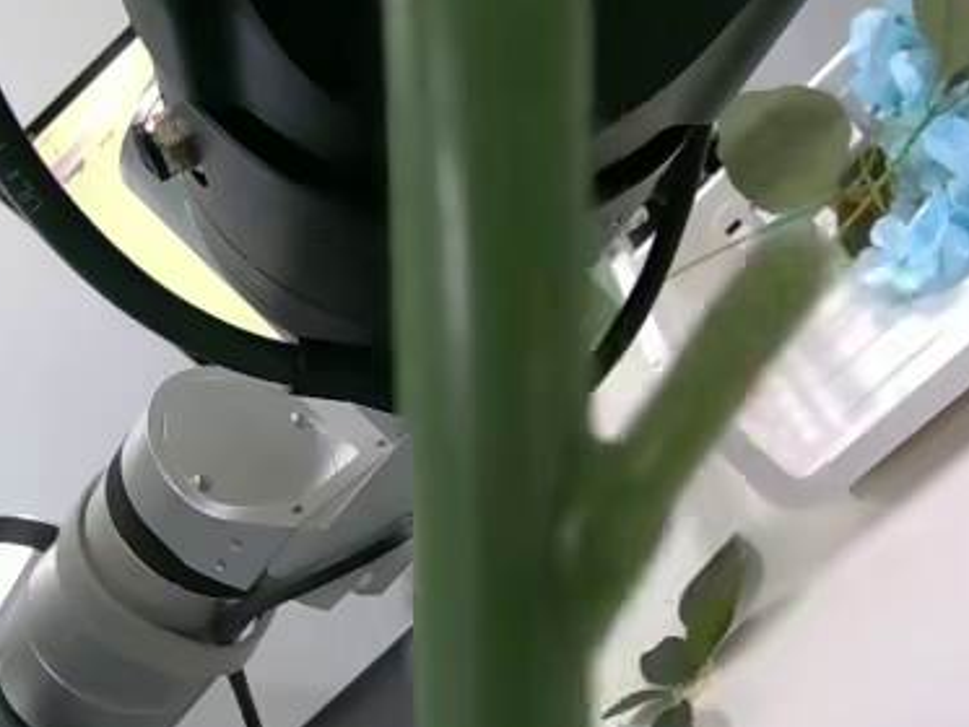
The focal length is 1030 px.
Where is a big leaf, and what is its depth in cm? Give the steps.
Pixel: (778, 149)
Opposite edges: (720, 149), (845, 149)
Size in pixels = 845 - 720 = 125 px
Physical size ≈ 8.4 cm
Distance = focal length · physical size / size in pixels = 1030 · 8.4 / 125 = 69.2 cm
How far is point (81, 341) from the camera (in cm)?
240.5
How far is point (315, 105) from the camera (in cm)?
11.6
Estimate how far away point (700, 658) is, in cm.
56.4
